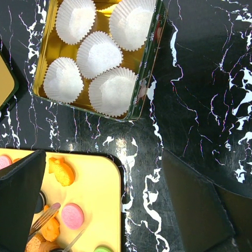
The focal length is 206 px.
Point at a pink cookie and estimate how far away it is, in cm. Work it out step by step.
Location: (72, 215)
Edges: (73, 203), (73, 229)
Apparent size = 229 − 203 = 26 px
True size ≈ 4.7 cm
Distance from the camera = focal length × true size ÷ apparent size = 206 × 4.7 ÷ 26 = 37.2 cm
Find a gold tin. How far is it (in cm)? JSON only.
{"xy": [143, 102], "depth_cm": 30.0}
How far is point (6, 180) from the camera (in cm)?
9.2
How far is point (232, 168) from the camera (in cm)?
26.1
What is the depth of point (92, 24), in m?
0.304
